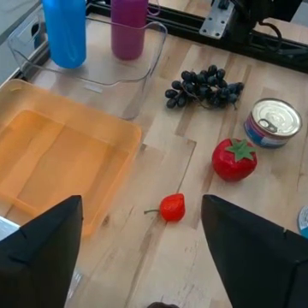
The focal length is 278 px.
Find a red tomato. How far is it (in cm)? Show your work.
Pixel: (234, 160)
Edges: (234, 138), (234, 181)
Apparent span = 181 - 138 = 43 px
Physical span ~ 6.6 cm
Depth = focal length * physical span / apparent span = 278 * 6.6 / 43 = 42.7 cm
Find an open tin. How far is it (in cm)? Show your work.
Pixel: (272, 121)
Edges: (253, 105), (287, 139)
Apparent span = sqrt((287 - 253)**2 + (139 - 105)**2) = 48 px
Physical span ~ 8.2 cm
Depth = focal length * physical span / apparent span = 278 * 8.2 / 48 = 47.5 cm
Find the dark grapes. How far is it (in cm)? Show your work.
Pixel: (203, 86)
Edges: (171, 87), (243, 87)
Apparent span = 243 - 171 = 72 px
Physical span ~ 13.7 cm
Depth = focal length * physical span / apparent span = 278 * 13.7 / 72 = 52.9 cm
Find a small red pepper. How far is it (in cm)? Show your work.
Pixel: (169, 208)
Edges: (164, 197), (164, 221)
Apparent span = 221 - 197 = 24 px
Physical span ~ 3.5 cm
Depth = focal length * physical span / apparent span = 278 * 3.5 / 24 = 40.5 cm
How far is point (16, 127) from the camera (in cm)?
50.5
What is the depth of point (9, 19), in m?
2.176
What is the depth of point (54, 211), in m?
0.088
